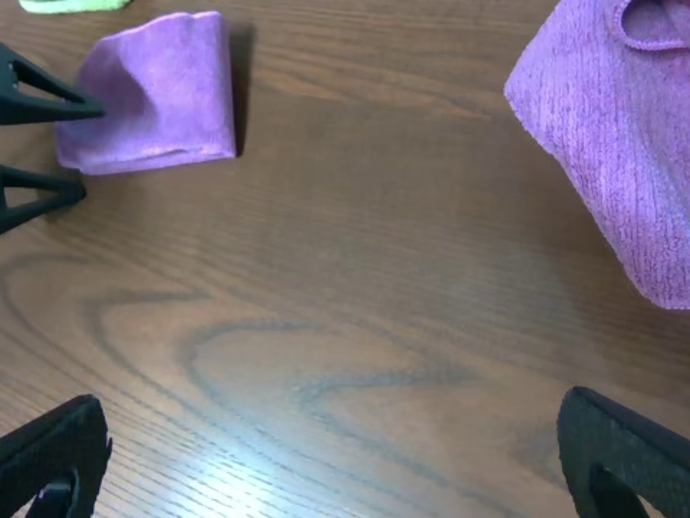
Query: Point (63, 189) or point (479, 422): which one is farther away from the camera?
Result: point (63, 189)
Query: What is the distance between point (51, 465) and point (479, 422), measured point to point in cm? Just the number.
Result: 24.7
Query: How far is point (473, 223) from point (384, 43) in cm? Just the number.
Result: 17.4
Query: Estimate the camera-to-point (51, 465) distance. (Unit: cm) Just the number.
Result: 7.9
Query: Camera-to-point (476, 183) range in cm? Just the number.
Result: 32.6
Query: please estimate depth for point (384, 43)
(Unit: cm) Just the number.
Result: 38.1
